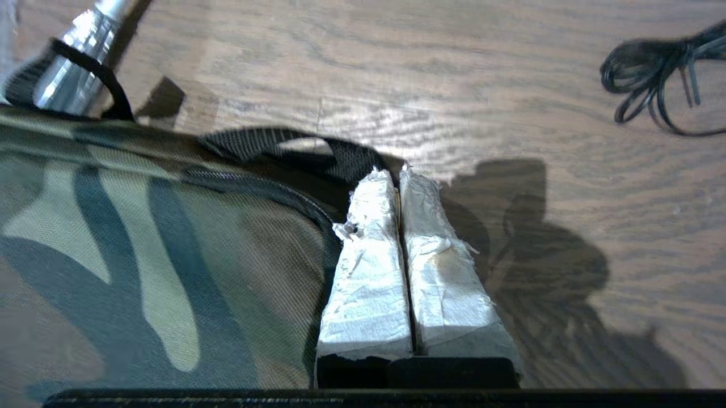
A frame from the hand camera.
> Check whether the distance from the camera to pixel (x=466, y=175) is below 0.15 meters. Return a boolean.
False
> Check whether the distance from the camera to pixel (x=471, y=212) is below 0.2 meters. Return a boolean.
False
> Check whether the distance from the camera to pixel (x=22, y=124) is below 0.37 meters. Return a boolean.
True
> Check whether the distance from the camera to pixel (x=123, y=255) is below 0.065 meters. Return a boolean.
False
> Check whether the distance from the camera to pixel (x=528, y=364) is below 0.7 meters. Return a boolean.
True
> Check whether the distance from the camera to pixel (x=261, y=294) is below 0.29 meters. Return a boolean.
True
